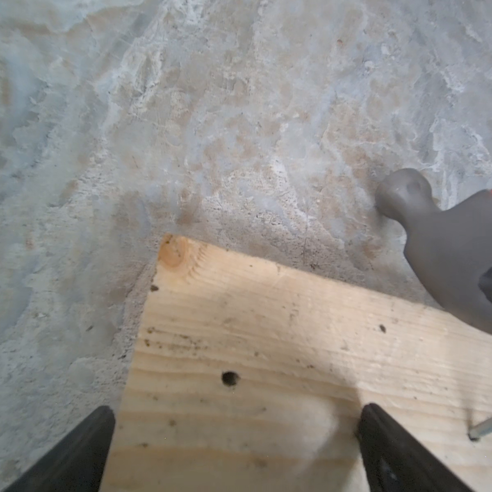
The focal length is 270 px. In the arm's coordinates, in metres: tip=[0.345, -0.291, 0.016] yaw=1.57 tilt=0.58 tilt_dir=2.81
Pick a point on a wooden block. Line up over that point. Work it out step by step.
Wooden block: at (281, 333)
Where the gripper would land: (237, 413)
Offset right in the picture ≈ 0.013 m
Offset up in the picture ≈ 0.027 m
Picture right, in the arm's axes = (cos(yaw), sin(yaw)) = (cos(1.57), sin(1.57)) = (0.001, 1.000)
Picture up, in the arm's axes = (-sin(yaw), cos(yaw)) = (-1.000, 0.001)
Move = offset right × picture right + offset up × picture up = 0.013 × (0.001, 1.000) + 0.027 × (-1.000, 0.001) = (-0.027, 0.013) m
Target = tip + move = (0.345, -0.291) + (-0.027, 0.013) = (0.318, -0.278) m
Distance to move = √((-0.027)² + 0.013²) = 0.030 m
Lined up before the move (within 0.02 m)? 0.030 ≥ 0.02, so no
